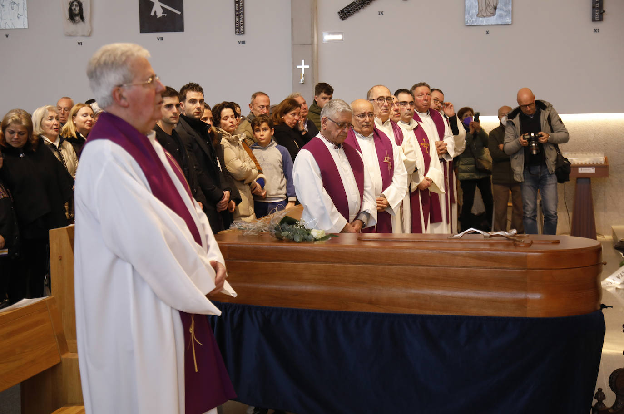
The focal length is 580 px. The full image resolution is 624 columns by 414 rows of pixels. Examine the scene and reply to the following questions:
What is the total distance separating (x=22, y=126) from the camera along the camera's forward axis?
4547 millimetres

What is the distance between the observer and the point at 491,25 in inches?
370

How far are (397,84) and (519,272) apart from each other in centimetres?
745

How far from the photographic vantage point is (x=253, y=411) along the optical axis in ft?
10.7

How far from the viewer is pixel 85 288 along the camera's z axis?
2.04 metres

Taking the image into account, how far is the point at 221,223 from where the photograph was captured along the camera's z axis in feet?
16.2

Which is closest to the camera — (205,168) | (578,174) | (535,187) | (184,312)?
(184,312)

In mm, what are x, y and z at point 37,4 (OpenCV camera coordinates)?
(-4868, -3590, 10242)

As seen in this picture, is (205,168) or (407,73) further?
(407,73)

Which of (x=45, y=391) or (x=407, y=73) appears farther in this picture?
(x=407, y=73)

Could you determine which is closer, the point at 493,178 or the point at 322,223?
the point at 322,223

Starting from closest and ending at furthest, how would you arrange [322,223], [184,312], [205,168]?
[184,312] < [322,223] < [205,168]

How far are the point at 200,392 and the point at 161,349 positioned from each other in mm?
293

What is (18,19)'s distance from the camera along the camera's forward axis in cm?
1028

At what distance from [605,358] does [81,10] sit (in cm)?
974

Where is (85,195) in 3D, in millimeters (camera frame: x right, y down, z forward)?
(-781, -40, 1995)

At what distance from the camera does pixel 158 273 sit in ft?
6.43

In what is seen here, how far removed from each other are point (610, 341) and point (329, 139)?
248 centimetres

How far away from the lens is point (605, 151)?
957 cm

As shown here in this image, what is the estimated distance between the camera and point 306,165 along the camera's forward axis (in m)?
3.99

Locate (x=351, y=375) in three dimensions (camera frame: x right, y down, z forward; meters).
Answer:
(0.20, 0.84, 2.88)

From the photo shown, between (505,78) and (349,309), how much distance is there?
7675 mm

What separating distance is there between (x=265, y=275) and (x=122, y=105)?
51.7 inches
